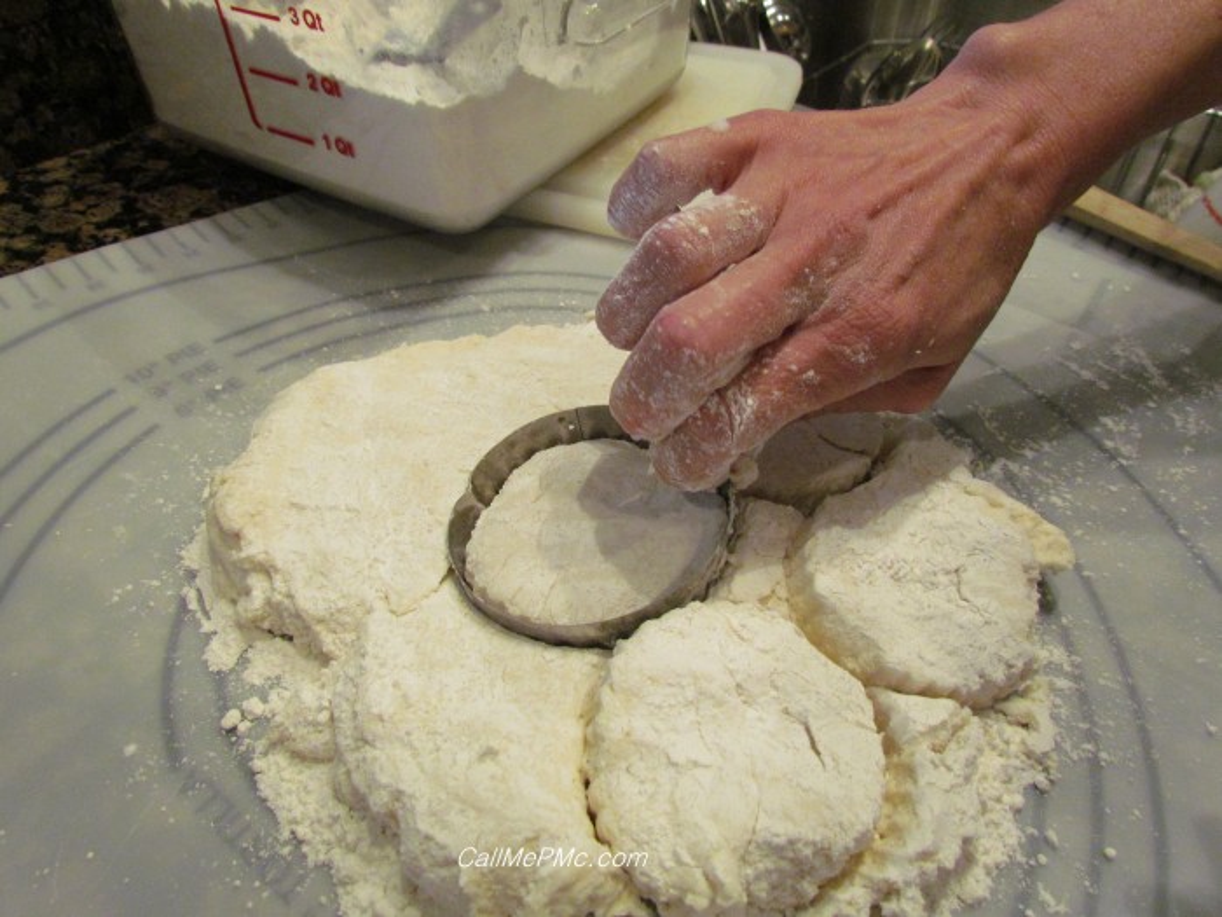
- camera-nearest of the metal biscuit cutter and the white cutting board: The metal biscuit cutter.
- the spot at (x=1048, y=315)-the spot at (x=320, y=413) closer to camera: The spot at (x=320, y=413).
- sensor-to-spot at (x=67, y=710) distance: 25.0 cm.
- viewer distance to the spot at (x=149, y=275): 36.3 cm.
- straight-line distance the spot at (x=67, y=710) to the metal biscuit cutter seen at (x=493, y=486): 11.2 cm.
